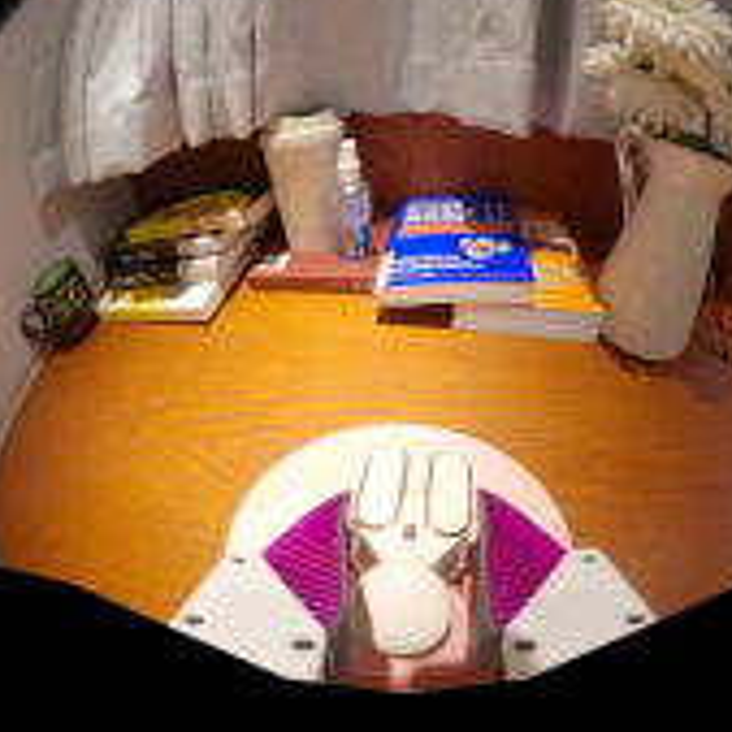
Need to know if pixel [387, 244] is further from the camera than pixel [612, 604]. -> Yes
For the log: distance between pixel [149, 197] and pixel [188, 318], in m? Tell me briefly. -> It's about 0.326 m.
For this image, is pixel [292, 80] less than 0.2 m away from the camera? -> No
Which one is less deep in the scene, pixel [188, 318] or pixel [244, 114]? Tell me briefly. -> Pixel [244, 114] is closer to the camera.
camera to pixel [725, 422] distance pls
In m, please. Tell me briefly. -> 0.239 m from the camera.
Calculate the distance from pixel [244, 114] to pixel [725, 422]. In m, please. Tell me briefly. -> Roughly 0.548 m.
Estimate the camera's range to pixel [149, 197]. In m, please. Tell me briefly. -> Maybe 0.529 m.
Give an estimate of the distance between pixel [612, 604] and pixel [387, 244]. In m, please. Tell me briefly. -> Best guess: 0.381 m.
